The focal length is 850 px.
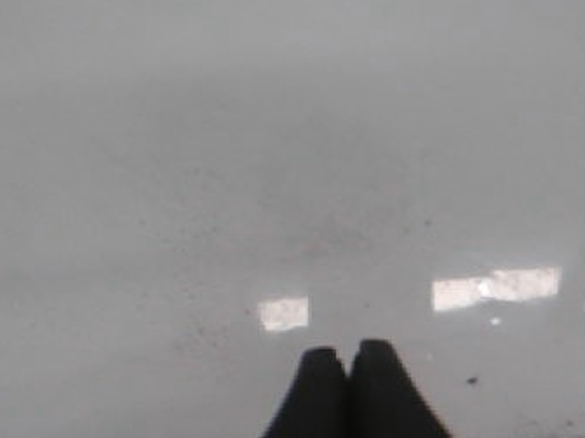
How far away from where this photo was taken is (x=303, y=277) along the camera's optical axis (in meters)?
0.155

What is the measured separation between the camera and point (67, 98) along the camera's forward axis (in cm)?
15.9

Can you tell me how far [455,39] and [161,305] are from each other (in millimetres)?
72

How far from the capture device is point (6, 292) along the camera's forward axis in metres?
0.159

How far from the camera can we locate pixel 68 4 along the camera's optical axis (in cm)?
15.9

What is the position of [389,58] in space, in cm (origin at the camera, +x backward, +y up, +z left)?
(-15.3, 2.9, -1.8)

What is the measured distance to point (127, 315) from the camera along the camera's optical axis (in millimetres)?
158

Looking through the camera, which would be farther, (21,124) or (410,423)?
(21,124)

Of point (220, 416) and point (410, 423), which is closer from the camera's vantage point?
point (410, 423)

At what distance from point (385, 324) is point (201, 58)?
0.194 feet

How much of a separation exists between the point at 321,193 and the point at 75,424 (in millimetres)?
60

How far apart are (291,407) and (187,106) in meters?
0.076

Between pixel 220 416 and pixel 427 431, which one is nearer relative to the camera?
pixel 427 431

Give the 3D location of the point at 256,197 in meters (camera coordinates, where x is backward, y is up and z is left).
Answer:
(-0.156, 0.004, 0.006)

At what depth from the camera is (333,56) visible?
0.154 metres

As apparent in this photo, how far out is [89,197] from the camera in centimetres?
15.8

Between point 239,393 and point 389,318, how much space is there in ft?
0.099

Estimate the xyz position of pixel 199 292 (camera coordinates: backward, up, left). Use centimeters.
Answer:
(-15.7, -1.3, 1.7)

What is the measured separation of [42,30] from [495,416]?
0.353 ft

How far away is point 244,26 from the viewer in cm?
15.6

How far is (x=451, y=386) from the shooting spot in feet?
0.495
